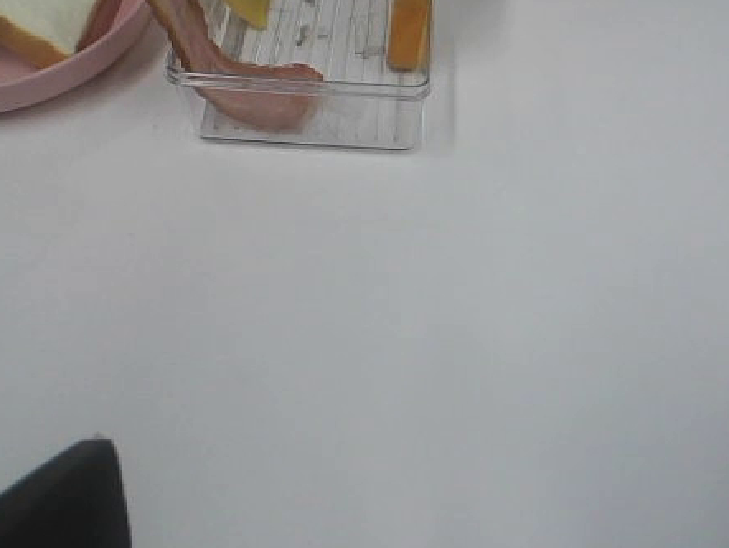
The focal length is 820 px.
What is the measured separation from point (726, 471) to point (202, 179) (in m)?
0.29

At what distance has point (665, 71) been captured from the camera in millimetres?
491

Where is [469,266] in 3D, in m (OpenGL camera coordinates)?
(0.052, 0.004, -0.408)

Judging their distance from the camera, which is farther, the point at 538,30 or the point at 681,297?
the point at 538,30

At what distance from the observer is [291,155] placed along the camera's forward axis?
0.45 m

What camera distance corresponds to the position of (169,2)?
0.41 m

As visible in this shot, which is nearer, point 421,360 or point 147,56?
point 421,360

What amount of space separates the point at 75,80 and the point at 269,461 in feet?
0.80

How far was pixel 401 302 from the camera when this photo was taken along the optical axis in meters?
0.40

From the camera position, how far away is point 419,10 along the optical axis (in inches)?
17.77

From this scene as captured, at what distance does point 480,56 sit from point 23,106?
0.855 feet

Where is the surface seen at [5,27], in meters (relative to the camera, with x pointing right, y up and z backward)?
(-0.192, 0.133, -0.464)

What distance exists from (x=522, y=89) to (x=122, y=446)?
0.29m

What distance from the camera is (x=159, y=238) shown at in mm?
418

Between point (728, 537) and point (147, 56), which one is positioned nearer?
point (728, 537)

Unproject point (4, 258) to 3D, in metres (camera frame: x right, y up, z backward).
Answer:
(-0.171, 0.008, -0.412)

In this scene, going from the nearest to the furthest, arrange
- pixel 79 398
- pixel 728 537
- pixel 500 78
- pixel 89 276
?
1. pixel 728 537
2. pixel 79 398
3. pixel 89 276
4. pixel 500 78

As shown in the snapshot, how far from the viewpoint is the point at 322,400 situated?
367 mm

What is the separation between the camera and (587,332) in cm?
38.6

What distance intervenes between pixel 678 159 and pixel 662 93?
0.05 m

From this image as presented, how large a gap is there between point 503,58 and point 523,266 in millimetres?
156

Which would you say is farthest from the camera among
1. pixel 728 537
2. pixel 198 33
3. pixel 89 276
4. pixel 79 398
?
pixel 198 33

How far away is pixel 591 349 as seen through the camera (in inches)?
14.97
